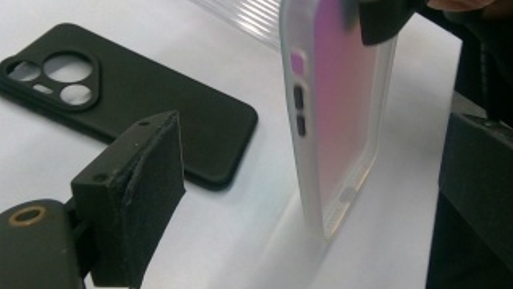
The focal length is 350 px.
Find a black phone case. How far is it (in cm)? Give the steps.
Position in the image: (139, 89)
Endpoints: (20, 52), (242, 152)
Size in pixels = √((242 − 20)² + (152 − 52)²) = 243 px
True size ≈ 16.0 cm
Depth = focal length × true size ÷ size in pixels = 350 × 16.0 ÷ 243 = 23.0 cm
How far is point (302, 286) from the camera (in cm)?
20.8
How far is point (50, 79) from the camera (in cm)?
22.2
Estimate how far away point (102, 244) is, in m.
0.069
